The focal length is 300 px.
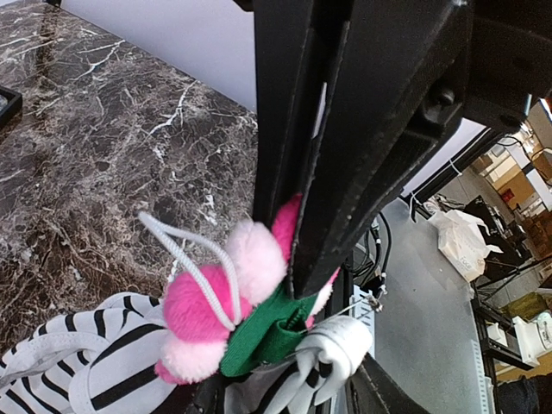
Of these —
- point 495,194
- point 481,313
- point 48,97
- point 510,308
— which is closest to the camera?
point 48,97

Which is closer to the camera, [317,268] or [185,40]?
[317,268]

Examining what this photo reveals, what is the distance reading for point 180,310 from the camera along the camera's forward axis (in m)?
0.06

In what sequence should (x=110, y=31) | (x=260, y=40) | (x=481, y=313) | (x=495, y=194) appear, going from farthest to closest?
1. (x=495, y=194)
2. (x=481, y=313)
3. (x=110, y=31)
4. (x=260, y=40)

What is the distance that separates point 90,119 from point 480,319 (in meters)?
0.89

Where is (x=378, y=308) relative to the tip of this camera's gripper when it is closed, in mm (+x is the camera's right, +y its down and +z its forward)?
(150, 97, 303)

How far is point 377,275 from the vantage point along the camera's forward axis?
1.433 feet

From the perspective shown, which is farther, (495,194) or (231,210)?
(495,194)

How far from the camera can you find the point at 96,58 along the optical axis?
0.39 meters

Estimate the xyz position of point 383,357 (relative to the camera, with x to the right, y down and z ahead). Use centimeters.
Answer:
(14.7, 20.6, 34.3)

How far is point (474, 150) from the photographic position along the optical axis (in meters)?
0.55

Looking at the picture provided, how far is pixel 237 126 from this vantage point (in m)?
0.48

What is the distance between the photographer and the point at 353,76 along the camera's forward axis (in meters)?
0.05

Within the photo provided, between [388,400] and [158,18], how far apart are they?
64.9cm

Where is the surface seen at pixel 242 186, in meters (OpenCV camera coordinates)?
(-0.042, -0.024, 0.399)

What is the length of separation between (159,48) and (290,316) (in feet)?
2.00

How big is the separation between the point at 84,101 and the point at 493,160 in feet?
15.84

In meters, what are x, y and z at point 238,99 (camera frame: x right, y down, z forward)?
(-0.072, -0.215, 0.580)

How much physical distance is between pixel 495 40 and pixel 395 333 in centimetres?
42.4

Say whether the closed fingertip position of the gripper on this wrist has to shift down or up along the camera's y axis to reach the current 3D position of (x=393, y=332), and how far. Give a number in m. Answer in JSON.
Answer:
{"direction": "down", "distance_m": 0.134}

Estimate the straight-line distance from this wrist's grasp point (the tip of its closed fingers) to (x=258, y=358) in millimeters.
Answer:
17

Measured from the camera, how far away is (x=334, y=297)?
1.195 ft

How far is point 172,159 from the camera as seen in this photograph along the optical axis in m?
0.36

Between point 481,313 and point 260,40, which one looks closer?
point 260,40

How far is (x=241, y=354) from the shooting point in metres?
0.07

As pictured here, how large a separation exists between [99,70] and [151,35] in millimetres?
188

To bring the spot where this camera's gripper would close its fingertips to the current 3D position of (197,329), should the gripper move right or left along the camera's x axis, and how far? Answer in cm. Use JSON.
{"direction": "left", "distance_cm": 1.8}
